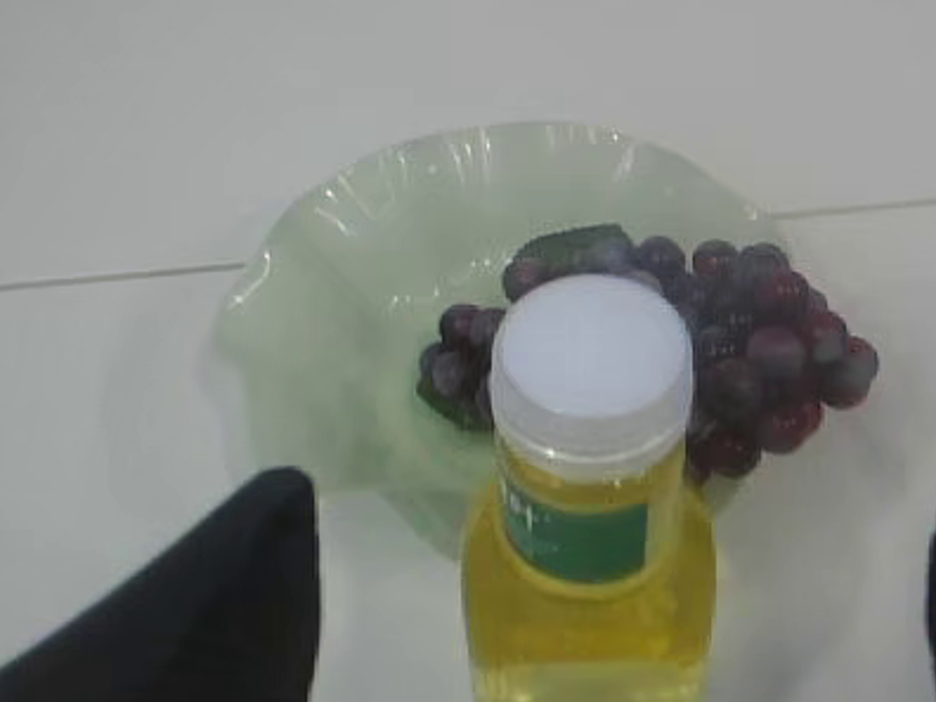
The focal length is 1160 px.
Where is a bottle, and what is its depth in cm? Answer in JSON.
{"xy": [589, 566], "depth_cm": 25.2}
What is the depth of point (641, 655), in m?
0.262
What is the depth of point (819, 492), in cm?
44.4
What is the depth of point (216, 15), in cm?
67.3
